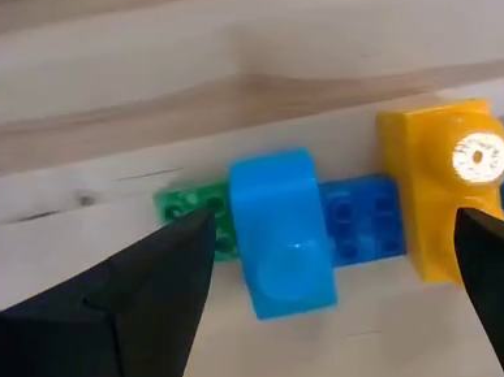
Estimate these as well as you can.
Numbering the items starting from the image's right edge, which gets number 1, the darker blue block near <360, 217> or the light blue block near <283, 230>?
the darker blue block
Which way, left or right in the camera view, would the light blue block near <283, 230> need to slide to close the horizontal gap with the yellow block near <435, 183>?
right
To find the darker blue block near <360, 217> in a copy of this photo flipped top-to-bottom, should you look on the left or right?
right
